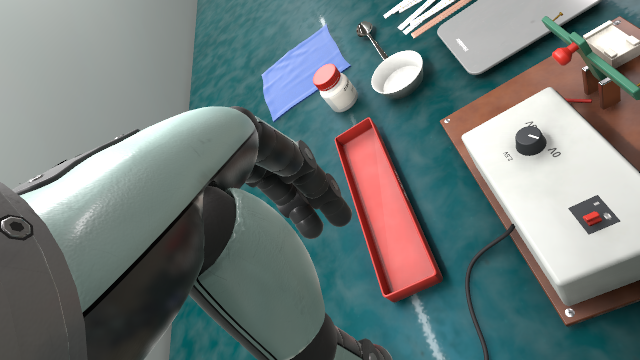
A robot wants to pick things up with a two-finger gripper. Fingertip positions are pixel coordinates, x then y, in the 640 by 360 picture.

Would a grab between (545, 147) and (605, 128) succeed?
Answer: No

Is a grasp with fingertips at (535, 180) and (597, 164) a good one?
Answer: No

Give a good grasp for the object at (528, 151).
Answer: [[507, 150], [556, 135]]

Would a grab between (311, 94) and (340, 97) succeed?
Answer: No

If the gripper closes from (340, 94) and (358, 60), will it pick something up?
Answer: No

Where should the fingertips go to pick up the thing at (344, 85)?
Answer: [[317, 98], [348, 72]]

